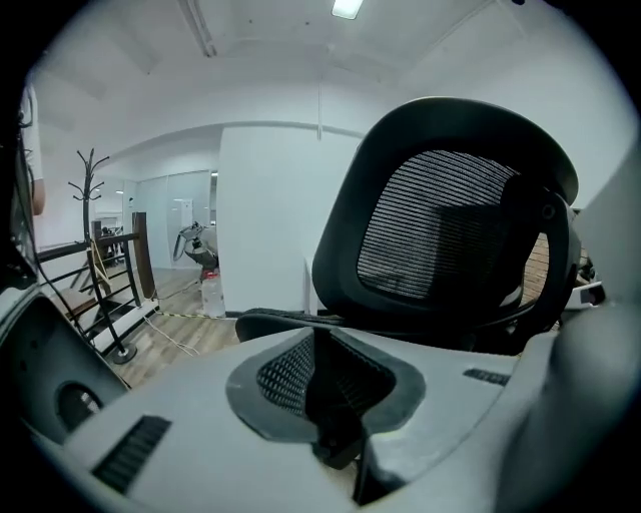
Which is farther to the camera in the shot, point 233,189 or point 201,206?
point 201,206

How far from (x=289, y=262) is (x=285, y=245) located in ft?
0.59

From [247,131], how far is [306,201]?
1.00 meters

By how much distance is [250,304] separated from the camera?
64.30 inches

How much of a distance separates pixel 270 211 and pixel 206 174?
2.83 meters

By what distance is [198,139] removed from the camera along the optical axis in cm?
210.2

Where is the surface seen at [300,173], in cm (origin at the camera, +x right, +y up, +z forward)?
(-20.8, 82.8, 143.7)

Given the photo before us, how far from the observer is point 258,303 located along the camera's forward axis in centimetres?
164.8

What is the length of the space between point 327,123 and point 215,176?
290.0cm

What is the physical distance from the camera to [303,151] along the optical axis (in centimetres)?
138.9

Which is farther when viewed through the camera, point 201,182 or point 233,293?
point 201,182

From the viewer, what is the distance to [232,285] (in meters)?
1.55

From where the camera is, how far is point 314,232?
159.5 centimetres

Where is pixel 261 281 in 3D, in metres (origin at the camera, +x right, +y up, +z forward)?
(-0.658, -0.295, 1.601)

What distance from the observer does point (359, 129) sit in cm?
139.0

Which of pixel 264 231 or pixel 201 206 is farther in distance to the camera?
pixel 201 206

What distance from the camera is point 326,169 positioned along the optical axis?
1.47m
